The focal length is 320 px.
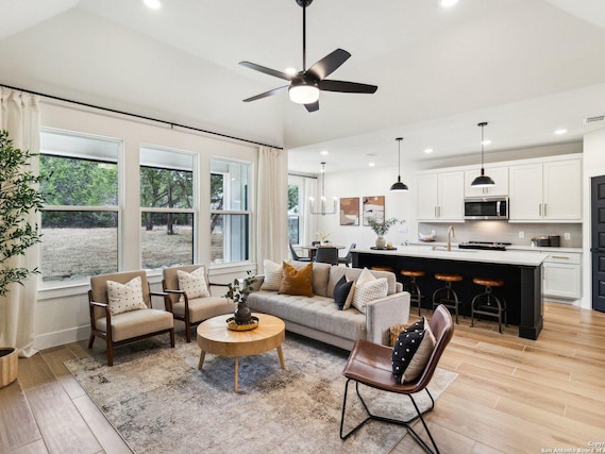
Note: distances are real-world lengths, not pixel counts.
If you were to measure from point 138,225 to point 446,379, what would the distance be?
13.4 ft

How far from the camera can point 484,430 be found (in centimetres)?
227

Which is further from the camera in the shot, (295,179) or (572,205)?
(295,179)

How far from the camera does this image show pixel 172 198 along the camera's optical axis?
487 cm

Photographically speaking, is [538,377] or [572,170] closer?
[538,377]

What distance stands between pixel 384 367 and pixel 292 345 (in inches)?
63.6

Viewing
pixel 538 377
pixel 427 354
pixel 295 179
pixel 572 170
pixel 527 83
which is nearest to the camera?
pixel 427 354

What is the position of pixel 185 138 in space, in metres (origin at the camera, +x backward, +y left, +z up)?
(-4.89, 1.80, 1.36)

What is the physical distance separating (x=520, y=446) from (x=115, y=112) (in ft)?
17.0

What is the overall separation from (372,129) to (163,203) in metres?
3.45

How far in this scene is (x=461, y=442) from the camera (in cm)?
214

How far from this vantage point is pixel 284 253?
6320mm

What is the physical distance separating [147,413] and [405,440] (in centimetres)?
187

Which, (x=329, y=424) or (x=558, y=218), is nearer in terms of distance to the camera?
(x=329, y=424)

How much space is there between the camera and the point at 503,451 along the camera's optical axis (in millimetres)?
2064

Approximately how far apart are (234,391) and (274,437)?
0.70 meters

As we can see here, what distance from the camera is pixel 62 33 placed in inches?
139

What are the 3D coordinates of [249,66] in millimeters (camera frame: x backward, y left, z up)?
(-2767, 464, 1388)

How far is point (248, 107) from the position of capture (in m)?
5.62

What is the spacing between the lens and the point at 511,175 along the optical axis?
6.35 m

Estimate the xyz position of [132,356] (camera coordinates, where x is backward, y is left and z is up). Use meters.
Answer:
(-3.42, 1.84, -1.40)

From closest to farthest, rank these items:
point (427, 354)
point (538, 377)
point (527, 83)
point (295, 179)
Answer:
point (427, 354) → point (538, 377) → point (527, 83) → point (295, 179)

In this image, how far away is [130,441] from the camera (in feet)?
6.85
